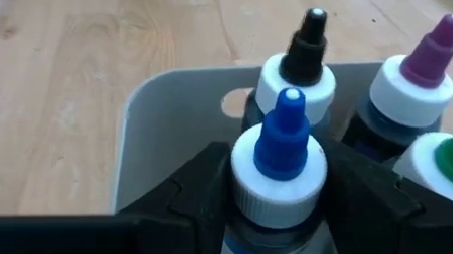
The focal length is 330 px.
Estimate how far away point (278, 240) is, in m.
0.09
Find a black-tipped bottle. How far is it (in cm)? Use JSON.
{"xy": [295, 69], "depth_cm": 10.0}
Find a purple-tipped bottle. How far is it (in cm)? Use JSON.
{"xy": [398, 111], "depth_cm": 11.6}
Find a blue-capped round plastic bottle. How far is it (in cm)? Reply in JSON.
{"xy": [279, 163], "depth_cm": 8.2}
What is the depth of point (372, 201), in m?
0.07
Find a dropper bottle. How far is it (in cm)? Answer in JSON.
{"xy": [448, 162], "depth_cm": 8.8}
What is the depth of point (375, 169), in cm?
7.9
